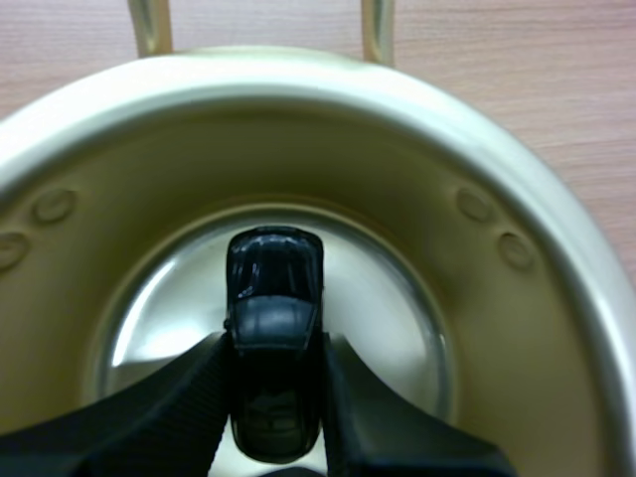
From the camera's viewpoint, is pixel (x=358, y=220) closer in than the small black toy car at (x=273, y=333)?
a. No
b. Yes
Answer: a
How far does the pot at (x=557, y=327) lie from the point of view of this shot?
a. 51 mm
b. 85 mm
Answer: b
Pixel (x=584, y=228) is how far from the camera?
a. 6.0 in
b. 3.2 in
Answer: b
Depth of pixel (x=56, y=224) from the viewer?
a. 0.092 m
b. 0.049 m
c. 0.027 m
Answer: a
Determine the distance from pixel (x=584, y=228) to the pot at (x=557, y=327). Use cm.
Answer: 2.3 cm.
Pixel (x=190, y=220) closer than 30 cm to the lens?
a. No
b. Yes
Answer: b
